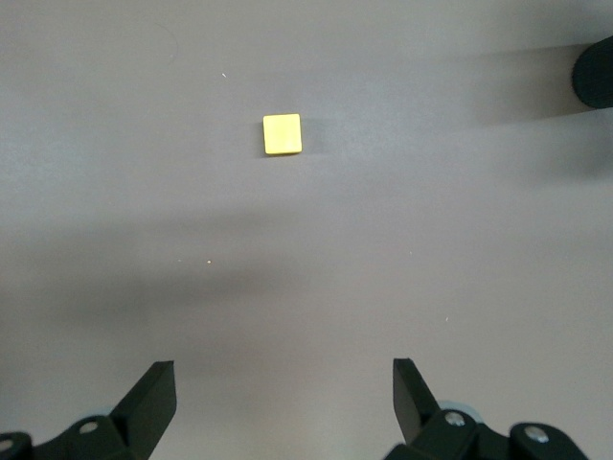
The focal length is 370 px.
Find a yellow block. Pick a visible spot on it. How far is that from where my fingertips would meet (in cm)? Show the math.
Where the fingertips would meet: pixel (284, 366), depth ≈ 16.4 cm
Yellow block: pixel (282, 128), depth ≈ 50.7 cm
Forward = object depth - fingertip depth = 50.7 - 16.4 = 34.3 cm
Right of the fingertips ≈ -2.6 cm
Down from the fingertips ≈ -20.0 cm
Straight-line distance = √(forward² + right² + down²) = √(34.3² + (-2.6)² + (-20.0)²) = 39.8 cm
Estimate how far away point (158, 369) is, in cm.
14.7
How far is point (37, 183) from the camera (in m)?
0.545
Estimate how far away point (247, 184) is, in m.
0.556
